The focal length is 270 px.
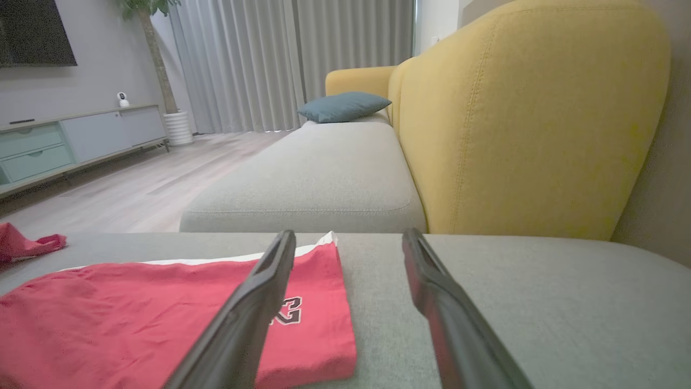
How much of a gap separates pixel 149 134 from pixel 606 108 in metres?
3.283

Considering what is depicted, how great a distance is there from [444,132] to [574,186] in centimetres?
21.9

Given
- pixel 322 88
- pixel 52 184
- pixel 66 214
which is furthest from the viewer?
pixel 322 88

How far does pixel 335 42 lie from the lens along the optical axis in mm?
3182

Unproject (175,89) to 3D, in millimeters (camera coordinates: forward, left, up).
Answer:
(3325, 2169, 1618)

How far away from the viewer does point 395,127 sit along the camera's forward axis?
148.7 centimetres

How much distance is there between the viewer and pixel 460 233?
483 mm

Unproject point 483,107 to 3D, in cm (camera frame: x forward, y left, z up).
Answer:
(38.7, -20.2, 16.1)

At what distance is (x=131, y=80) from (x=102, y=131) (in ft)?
3.283

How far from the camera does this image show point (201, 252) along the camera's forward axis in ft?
1.165

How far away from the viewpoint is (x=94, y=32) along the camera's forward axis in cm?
229.8

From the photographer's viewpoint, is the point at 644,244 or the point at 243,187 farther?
the point at 243,187

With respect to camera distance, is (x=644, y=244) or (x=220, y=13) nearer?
(x=644, y=244)

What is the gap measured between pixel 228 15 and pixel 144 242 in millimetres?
3882

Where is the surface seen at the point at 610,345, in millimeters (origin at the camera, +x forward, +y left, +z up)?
(196, -205, -100)

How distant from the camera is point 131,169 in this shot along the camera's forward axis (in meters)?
2.291

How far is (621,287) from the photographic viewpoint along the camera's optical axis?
0.255 metres

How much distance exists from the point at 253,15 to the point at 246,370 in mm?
4074

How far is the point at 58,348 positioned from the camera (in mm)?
166

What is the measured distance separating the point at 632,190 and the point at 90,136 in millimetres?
2999

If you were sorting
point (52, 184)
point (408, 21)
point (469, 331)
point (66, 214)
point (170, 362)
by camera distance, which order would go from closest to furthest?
point (469, 331) < point (170, 362) < point (66, 214) < point (52, 184) < point (408, 21)

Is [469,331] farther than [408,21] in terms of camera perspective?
No

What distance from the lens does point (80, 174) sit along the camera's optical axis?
226.0cm
